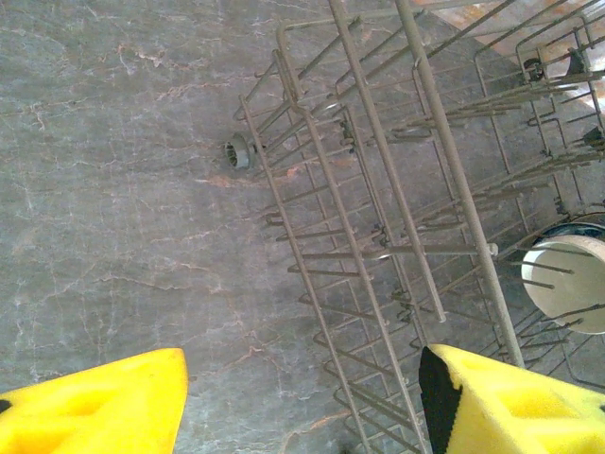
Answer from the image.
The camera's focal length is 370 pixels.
(1) In this image, is point (514, 268) over 10 in away from the camera? Answer yes or no.
Solution: yes
(2) In this image, is point (210, 195) over 10 in away from the camera? Answer yes or no.
Solution: yes
(3) In this image, is point (118, 151) over 5 in away from the camera? Answer yes or no.
Solution: yes
(4) In this image, is point (269, 413) over 8.7 in away from the camera? Answer yes or no.
Solution: yes
(5) In this image, is point (80, 51) over 20 in away from the camera? Answer yes or no.
Solution: no
(6) In this image, is point (258, 228) over 10 in away from the camera? Answer yes or no.
Solution: yes
